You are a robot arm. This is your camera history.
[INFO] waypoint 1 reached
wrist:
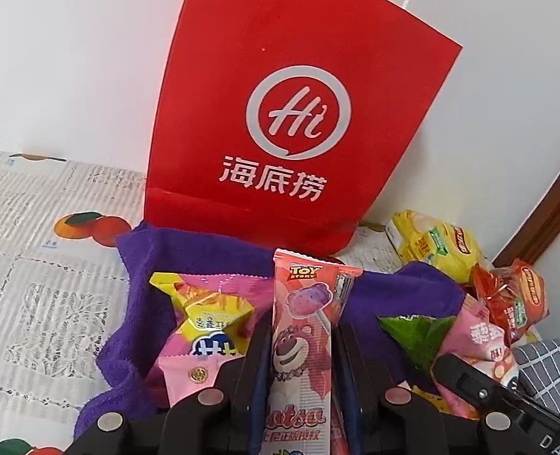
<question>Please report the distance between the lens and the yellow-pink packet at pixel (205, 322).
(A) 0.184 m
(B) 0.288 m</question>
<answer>(A)</answer>
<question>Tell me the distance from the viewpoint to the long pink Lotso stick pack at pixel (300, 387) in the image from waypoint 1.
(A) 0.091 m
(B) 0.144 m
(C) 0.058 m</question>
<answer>(A)</answer>
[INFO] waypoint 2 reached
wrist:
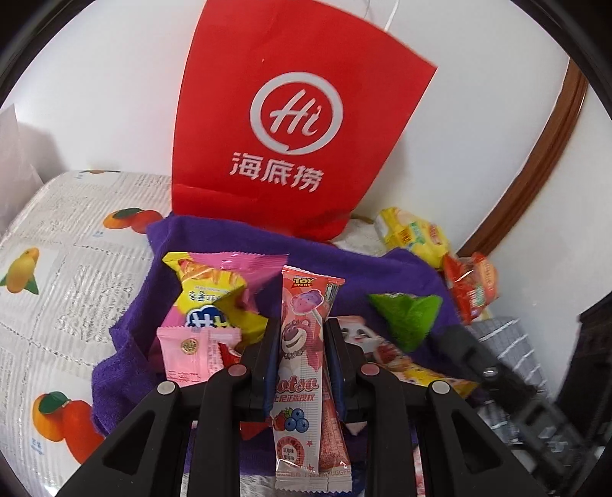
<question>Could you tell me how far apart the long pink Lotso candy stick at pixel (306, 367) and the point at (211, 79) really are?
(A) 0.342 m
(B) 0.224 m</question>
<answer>(B)</answer>
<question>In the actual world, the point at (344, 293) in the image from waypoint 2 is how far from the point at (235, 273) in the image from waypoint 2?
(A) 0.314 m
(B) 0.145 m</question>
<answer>(B)</answer>
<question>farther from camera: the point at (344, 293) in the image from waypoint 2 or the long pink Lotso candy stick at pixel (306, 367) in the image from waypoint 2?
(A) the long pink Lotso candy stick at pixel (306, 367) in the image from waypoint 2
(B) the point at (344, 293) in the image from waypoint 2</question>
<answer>(B)</answer>
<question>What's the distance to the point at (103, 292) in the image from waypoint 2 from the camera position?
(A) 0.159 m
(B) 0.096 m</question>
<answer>(A)</answer>
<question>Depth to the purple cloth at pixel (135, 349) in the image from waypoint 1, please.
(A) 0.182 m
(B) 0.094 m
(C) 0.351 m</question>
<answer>(A)</answer>
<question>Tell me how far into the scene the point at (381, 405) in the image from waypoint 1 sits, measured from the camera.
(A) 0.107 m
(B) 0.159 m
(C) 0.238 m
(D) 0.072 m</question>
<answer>(D)</answer>
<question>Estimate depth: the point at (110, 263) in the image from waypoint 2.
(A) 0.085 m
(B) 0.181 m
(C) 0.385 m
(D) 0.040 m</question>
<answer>(B)</answer>
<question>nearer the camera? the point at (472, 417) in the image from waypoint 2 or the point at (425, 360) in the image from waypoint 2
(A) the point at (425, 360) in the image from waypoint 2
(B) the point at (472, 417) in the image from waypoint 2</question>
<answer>(B)</answer>
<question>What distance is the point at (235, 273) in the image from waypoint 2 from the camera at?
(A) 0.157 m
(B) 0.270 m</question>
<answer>(A)</answer>
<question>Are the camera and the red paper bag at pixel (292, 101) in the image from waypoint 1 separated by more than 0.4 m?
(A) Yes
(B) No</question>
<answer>(B)</answer>
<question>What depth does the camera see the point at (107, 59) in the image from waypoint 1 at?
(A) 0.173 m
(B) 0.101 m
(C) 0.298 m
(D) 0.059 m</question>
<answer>(C)</answer>
